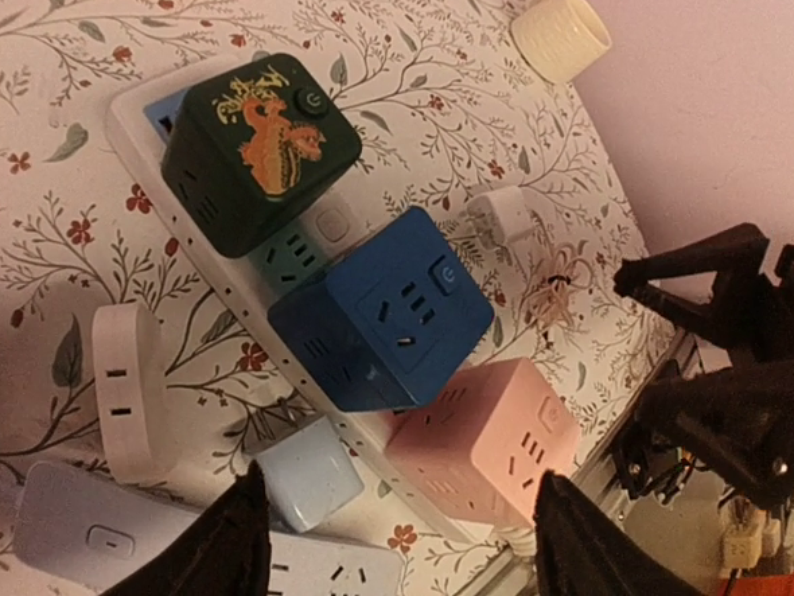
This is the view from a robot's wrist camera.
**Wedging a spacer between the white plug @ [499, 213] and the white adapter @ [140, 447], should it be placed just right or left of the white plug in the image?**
left

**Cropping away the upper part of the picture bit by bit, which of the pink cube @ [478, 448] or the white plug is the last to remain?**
the pink cube

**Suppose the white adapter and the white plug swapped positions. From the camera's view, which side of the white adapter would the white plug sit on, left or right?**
left

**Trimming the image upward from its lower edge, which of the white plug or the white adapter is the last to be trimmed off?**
the white plug

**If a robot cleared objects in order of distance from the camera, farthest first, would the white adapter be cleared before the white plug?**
no

